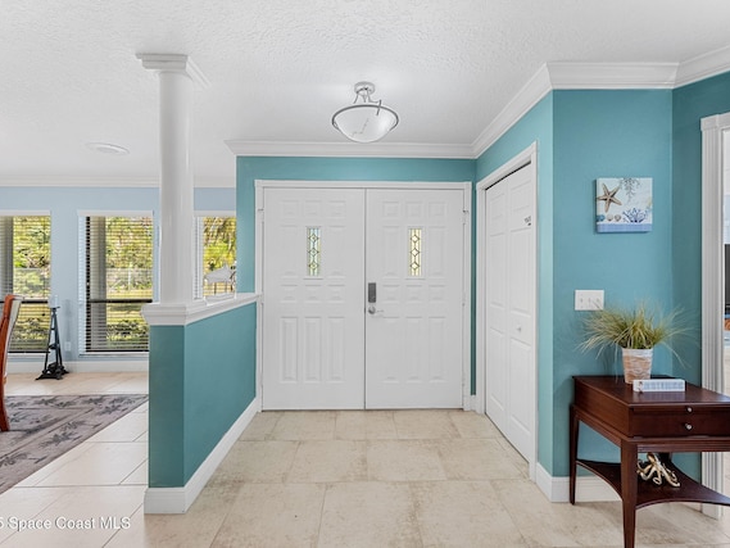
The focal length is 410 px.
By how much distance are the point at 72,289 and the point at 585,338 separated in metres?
5.70

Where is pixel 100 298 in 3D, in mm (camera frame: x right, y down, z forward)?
(-3382, 312, 5317)

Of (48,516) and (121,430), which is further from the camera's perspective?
(121,430)

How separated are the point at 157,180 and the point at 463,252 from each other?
12.9 feet

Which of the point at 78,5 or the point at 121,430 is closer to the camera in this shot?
the point at 78,5

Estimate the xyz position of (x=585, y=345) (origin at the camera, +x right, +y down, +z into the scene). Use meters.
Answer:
(1.26, 0.41, 2.37)

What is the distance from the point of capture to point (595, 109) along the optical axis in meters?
2.38

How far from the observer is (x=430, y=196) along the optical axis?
151 inches

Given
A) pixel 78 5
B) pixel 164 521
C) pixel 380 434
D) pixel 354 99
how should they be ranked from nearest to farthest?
pixel 78 5 → pixel 164 521 → pixel 354 99 → pixel 380 434

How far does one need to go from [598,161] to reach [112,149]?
407cm

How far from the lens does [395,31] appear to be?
6.55ft

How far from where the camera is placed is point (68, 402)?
4.10 metres

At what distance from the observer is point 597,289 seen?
2374mm

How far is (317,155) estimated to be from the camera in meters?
3.76

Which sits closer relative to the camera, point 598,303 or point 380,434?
point 598,303

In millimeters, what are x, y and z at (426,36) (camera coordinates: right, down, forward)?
(304, -1171, 2041)

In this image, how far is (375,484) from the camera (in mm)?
2527

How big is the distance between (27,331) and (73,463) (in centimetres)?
346

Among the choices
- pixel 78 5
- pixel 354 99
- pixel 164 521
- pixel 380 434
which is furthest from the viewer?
pixel 380 434

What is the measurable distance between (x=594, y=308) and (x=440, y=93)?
163 cm

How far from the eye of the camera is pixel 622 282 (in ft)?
7.81

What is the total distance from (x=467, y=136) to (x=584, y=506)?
9.20 ft

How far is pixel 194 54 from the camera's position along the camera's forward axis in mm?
2231
